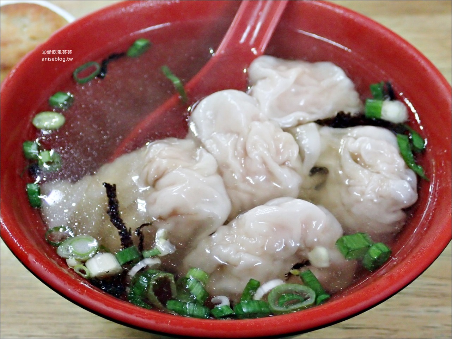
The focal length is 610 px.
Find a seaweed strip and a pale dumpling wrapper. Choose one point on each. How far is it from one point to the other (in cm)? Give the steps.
Seaweed strip: at (360, 121), depth: about 22.3 cm
Pale dumpling wrapper: at (145, 195), depth: about 20.4 cm
Difference in the image plane: about 8.1 cm
Depth difference = 22.3 - 20.4 = 1.9 cm
Total distance = sqrt(difference in the image plane^2 + depth difference^2) = sqrt(8.1^2 + 1.9^2) = 8.3 cm
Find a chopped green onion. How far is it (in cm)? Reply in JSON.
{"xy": [289, 301], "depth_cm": 17.9}
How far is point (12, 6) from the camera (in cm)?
25.6
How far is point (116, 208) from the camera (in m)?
0.200
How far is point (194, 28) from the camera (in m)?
0.249
